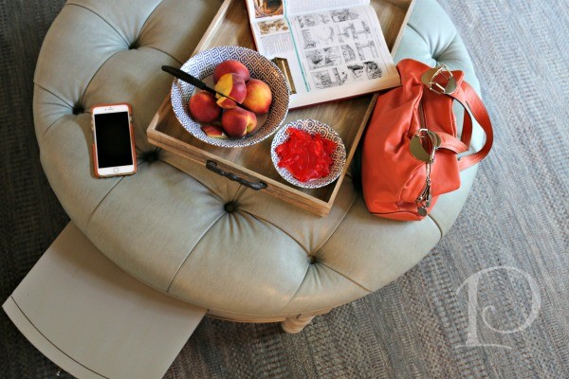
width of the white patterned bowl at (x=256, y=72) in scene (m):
0.2
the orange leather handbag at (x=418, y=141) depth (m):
1.4
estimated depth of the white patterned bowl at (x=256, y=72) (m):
1.5
